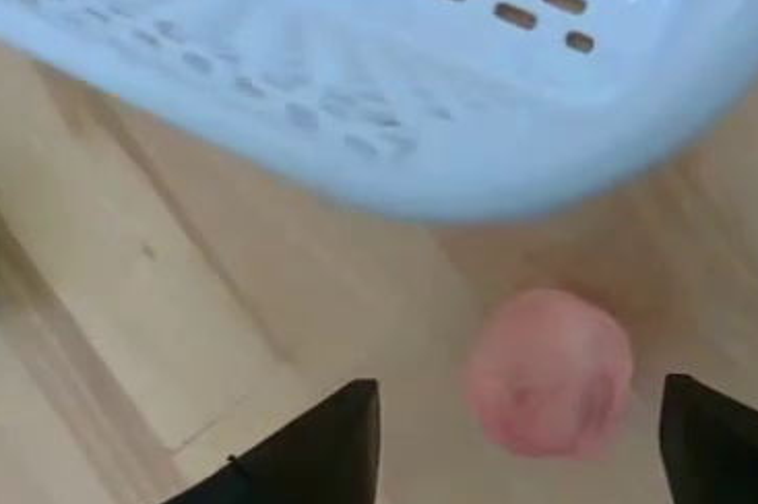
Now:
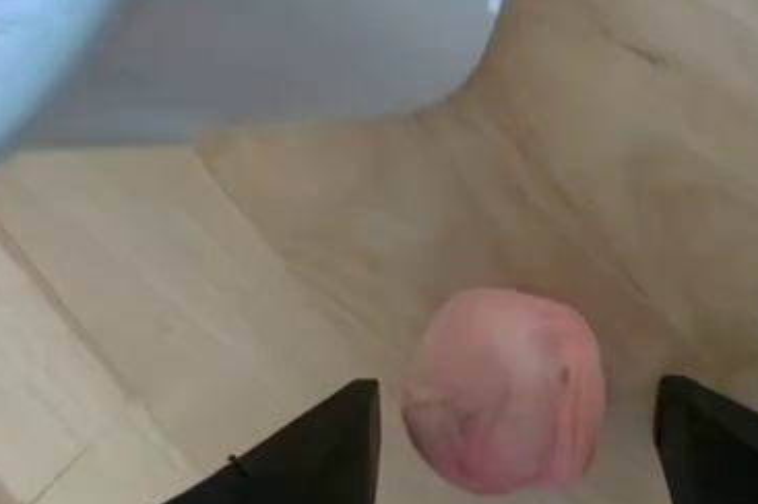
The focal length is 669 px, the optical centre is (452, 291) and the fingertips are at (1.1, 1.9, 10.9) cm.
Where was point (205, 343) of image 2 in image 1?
[357, 314]
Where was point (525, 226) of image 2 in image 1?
[675, 233]
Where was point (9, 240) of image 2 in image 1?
[181, 211]
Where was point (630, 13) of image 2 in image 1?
out of view
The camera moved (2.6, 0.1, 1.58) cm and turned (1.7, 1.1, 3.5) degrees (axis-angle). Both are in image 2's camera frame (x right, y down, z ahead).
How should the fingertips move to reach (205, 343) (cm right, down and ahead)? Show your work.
Match in image 1: (357, 314)
Lens distortion: small
Corrected for the turn = (357, 314) rotated by (-1.7, -1.1, -3.5) degrees = (346, 340)
Parallax in x = 346 - 205 = 141 px
Pixels from centre = 346 - 452 = -106 px
Depth = (focal length * move right - pixels from centre * move ahead) / parallax = (669 * 2.6 - (-106) * 1.58) / 141 = (1739.4 - (-167.48)) / 141 = 1906.88 / 141 = 13.5 cm
Right of the camera = (x - centre x) * depth / focal length = (205 - 452) * 13.5 / 669 = -5.0 cm
Down from the camera = (y - centre y) * depth / focal length = (343 - 291) * 13.5 / 669 = 1.0 cm
Offset = (right, down, depth) - fingertips = (-5.0, 1.0, 13.5) - (1.1, 1.9, 10.9) = (-6.1, -0.9, 2.6) cm
Is that point where the fingertips would close? no
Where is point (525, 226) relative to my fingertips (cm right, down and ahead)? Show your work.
Match in image 1: (675, 233)
Lens distortion: small
Corrected for the turn = (675, 233) rotated by (-1.7, -1.1, -3.5) degrees = (657, 240)
Parallax in x = 657 - 525 = 132 px
Pixels from centre = 657 - 452 = 205 px
Depth = (focal length * move right - pixels from centre * move ahead) / parallax = (669 * 2.6 - 205 * 1.58) / 132 = (1739.4 - 323.9) / 132 = 1415.5 / 132 = 10.7 cm
Right of the camera = (x - centre x) * depth / focal length = (525 - 452) * 10.7 / 669 = 1.2 cm
Down from the camera = (y - centre y) * depth / focal length = (226 - 291) * 10.7 / 669 = -1.0 cm
Offset = (right, down, depth) - fingertips = (1.2, -1.0, 10.7) - (1.1, 1.9, 10.9) = (0.1, -2.9, -0.2) cm
Is that point where the fingertips would close? no
